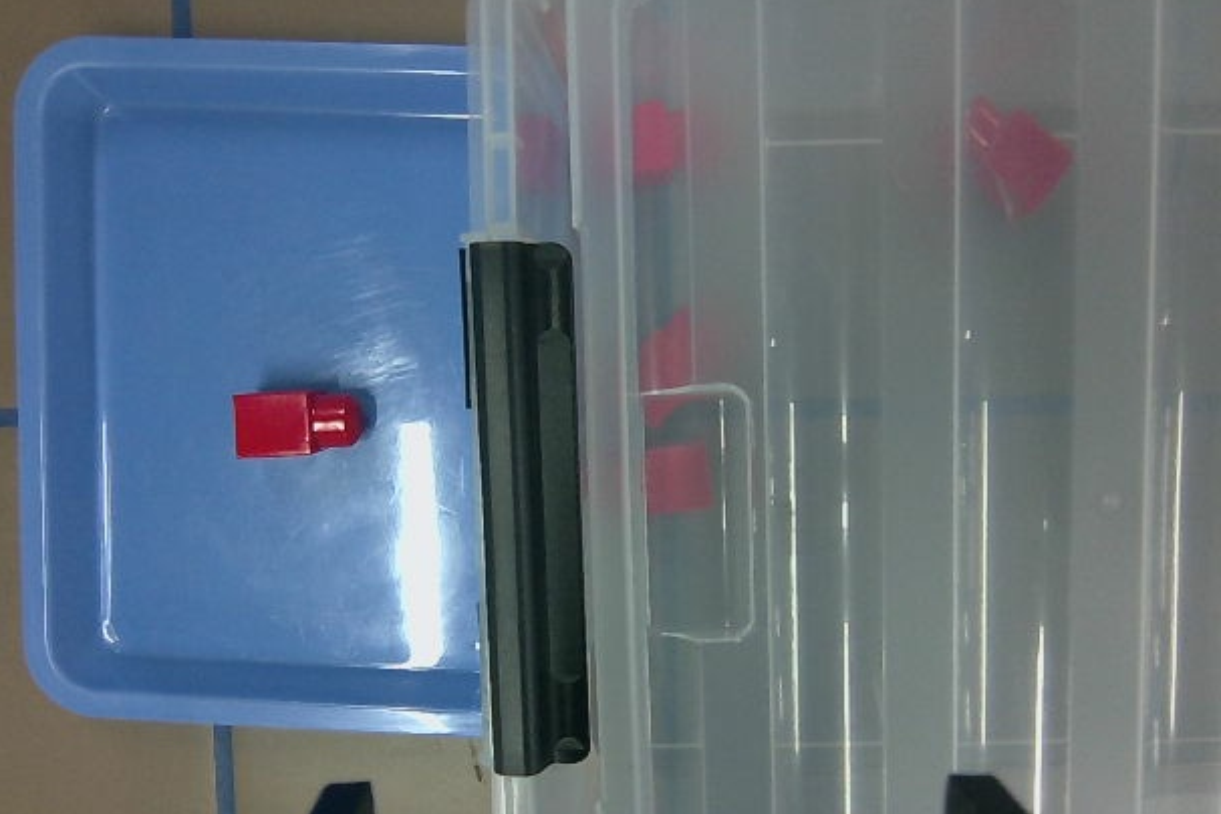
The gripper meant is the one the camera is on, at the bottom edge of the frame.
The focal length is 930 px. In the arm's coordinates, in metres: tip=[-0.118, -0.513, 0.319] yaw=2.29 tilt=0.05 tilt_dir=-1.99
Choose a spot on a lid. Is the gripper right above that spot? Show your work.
Lid: at (242, 212)
Going straight down, the gripper lands at: (625, 534)
Offset right in the picture ≈ -0.189 m
Offset up in the picture ≈ 0.167 m
Picture right, in the arm's axes = (cos(yaw), sin(yaw)) = (cos(2.29), sin(2.29)) = (-0.659, 0.752)
Picture up, in the arm's axes = (-sin(yaw), cos(yaw)) = (-0.752, -0.659)
Move = offset right * picture right + offset up * picture up = -0.189 * (-0.659, 0.752) + 0.167 * (-0.752, -0.659) = (-0.001, -0.252) m
New position = tip + move = (-0.118, -0.513) + (-0.001, -0.252) = (-0.119, -0.765) m
Distance to move = sqrt((-0.001)^2 + (-0.252)^2) = 0.252 m
Lined up (within 0.02 m)? 0.252 >= 0.02, so no
